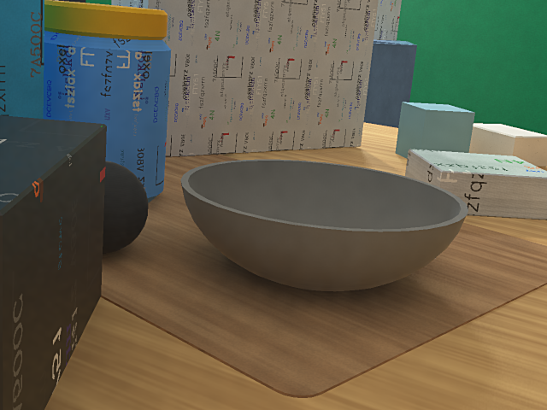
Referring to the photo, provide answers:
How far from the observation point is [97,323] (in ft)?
0.843

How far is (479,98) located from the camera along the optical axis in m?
3.859

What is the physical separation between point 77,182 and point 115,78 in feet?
0.523

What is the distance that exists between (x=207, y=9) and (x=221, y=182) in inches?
8.37

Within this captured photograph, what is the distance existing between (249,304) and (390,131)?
0.514m

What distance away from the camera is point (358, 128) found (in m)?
0.643

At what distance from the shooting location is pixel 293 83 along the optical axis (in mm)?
587

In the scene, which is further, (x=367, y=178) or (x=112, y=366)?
(x=367, y=178)

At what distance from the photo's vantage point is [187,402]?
211 millimetres

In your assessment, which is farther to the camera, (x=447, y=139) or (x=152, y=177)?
(x=447, y=139)

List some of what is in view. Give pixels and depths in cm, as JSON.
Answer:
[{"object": "block", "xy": [509, 143], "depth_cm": 62.1}, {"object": "jar", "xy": [111, 79], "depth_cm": 36.7}]

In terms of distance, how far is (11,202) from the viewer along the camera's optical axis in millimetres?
157

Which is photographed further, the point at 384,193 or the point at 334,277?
the point at 384,193

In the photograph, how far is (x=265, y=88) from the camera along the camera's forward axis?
57.1cm

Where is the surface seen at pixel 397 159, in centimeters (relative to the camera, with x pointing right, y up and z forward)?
(10.2, 3.8, 61.5)

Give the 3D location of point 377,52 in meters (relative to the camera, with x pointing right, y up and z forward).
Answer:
(0.286, 0.420, 2.061)

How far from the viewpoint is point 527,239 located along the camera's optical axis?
411 millimetres
